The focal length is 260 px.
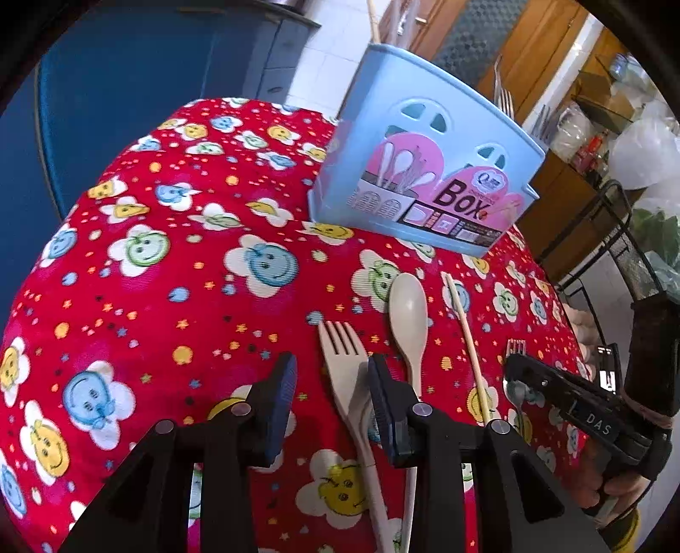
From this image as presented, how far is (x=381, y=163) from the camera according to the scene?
0.148 metres

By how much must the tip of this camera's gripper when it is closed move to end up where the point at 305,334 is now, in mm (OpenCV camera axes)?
(-15, -13, 4)

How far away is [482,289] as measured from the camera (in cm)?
21.0

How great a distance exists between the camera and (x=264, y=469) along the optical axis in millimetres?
87

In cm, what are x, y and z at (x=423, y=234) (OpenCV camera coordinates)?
(7.2, -4.6, 20.2)

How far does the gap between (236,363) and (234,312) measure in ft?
0.085

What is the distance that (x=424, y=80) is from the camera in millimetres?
103

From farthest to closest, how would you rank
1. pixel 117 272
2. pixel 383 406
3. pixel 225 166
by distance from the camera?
pixel 225 166
pixel 117 272
pixel 383 406

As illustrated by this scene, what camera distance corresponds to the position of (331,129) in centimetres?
31.6

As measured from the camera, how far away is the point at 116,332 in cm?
9.2

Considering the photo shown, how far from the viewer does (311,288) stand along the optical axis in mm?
146

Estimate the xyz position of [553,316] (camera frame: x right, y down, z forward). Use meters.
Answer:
(0.280, 0.032, 0.249)

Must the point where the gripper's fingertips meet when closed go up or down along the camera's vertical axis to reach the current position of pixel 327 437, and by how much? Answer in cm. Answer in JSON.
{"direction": "down", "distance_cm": 3.1}

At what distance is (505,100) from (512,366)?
0.238 metres

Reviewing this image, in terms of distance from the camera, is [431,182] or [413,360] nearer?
[413,360]

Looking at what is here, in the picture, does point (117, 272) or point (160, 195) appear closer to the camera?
point (117, 272)

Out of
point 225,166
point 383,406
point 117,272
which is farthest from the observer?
point 225,166

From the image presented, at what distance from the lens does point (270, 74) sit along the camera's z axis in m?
0.777

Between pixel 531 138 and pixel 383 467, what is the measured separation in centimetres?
22.7

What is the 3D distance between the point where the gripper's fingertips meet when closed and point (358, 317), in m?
0.032

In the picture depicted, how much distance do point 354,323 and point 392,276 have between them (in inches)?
1.65

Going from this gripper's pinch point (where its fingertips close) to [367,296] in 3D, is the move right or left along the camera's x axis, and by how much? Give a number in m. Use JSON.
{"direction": "right", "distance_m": 0.020}

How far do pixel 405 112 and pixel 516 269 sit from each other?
27.1cm

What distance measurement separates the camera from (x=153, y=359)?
0.095 m

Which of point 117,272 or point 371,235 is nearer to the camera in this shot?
point 117,272

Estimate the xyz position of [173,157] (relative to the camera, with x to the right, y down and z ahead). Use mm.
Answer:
(-144, -120, 180)

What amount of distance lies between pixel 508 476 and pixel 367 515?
7.8cm
